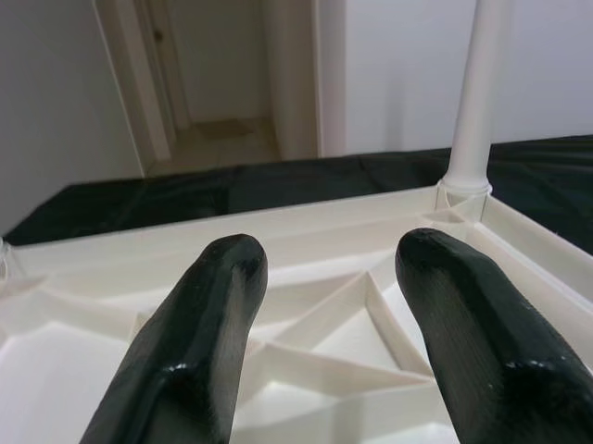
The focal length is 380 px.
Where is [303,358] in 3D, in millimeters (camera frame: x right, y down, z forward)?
(2, 72, 197)

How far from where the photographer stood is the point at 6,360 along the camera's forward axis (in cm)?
23.3

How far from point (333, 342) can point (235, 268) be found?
16.5 cm

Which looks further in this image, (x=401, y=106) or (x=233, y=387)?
(x=401, y=106)

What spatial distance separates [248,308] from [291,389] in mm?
130

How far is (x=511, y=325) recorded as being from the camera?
0.199 ft

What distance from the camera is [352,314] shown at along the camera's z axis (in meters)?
0.246

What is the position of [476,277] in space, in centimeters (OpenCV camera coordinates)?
(3.3, 1.1, 7.0)

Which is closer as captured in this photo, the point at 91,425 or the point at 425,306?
the point at 91,425

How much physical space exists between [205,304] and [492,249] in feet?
0.930

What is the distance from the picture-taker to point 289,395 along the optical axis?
19.4cm

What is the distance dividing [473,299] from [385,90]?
1.940 feet

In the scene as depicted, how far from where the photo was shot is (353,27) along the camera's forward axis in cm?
57.8

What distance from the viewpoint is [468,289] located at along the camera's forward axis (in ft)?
0.225

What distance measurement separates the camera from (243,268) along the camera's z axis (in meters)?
0.083

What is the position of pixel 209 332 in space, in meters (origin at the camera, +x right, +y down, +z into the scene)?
(-0.015, 0.018, 0.061)

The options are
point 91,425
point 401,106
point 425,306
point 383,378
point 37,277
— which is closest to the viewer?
point 91,425

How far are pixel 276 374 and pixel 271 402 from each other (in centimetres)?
1.6

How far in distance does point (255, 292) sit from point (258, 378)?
0.128 metres

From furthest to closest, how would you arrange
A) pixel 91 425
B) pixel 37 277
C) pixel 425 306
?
pixel 37 277
pixel 425 306
pixel 91 425

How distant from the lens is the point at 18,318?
0.252 metres

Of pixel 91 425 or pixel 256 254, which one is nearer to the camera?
pixel 91 425

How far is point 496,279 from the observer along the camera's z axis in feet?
0.229
